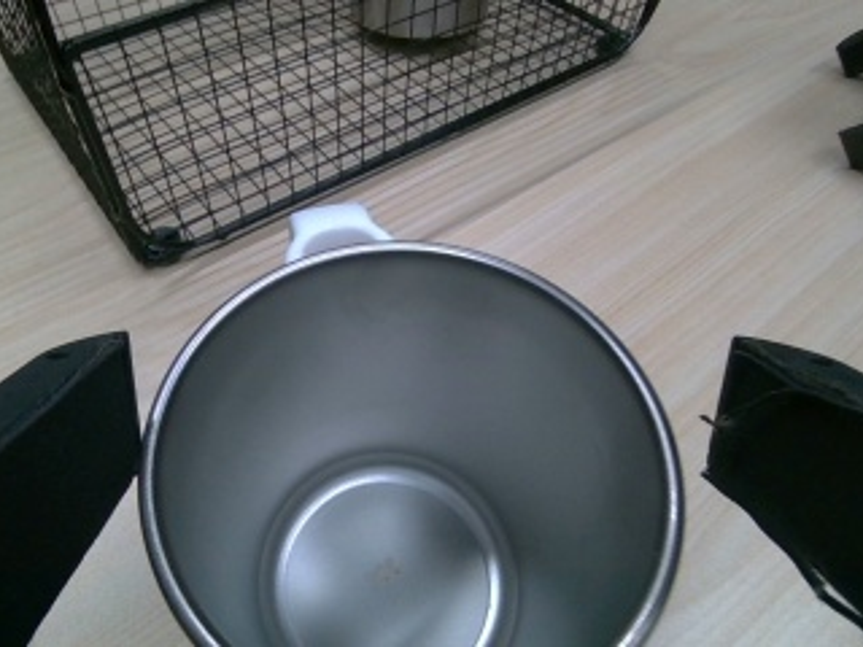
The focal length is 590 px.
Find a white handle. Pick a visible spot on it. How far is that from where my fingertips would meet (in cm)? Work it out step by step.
Where the fingertips would meet: at (422, 362), depth ≈ 11.4 cm
White handle: at (335, 227), depth ≈ 14.2 cm
Ahead = object depth − fingertip depth = 14.2 − 11.4 = 2.8 cm
Right of the fingertips ≈ -1.9 cm
Down from the fingertips ≈ -3.1 cm
Distance = √(ahead² + right² + down²) = √(2.8² + (-1.9)² + (-3.1)²) = 4.6 cm
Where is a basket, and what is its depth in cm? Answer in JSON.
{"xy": [136, 230], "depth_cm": 22.9}
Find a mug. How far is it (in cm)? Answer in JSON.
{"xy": [408, 446], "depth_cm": 12.6}
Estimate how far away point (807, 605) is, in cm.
17.3
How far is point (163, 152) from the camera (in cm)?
29.5
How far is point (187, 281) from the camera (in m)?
0.247
